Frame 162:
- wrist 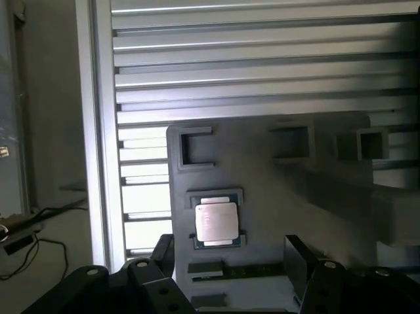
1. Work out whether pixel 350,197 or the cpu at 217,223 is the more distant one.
the cpu at 217,223
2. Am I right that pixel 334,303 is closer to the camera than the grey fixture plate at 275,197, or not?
yep
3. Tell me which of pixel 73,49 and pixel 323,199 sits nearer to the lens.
pixel 323,199
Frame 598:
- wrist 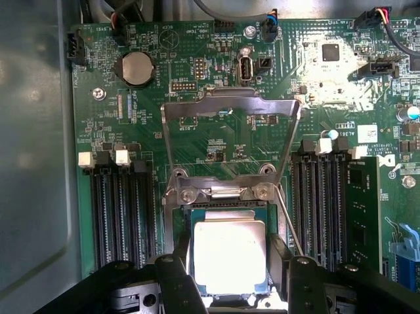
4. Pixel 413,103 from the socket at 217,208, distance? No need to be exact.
about 15 centimetres
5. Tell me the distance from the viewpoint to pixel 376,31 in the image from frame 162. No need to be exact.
about 27 centimetres
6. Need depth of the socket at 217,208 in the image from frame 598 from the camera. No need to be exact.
about 15 centimetres
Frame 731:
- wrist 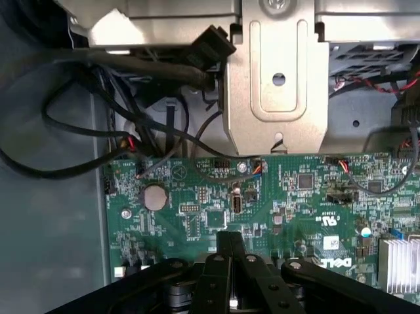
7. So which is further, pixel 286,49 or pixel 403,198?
pixel 403,198
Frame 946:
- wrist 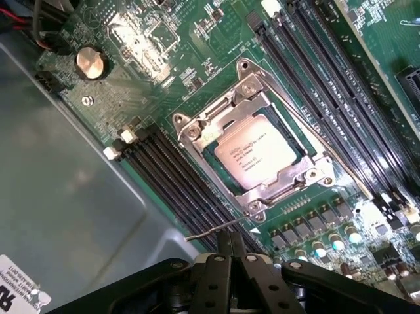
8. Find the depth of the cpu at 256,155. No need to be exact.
about 17 centimetres
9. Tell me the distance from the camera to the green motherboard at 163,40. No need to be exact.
about 16 centimetres
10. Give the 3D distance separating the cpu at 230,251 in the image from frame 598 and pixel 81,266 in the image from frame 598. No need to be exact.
about 10 centimetres
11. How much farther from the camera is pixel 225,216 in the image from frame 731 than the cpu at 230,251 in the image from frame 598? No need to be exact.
8 centimetres
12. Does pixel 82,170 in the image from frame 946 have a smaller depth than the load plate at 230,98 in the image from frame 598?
nope
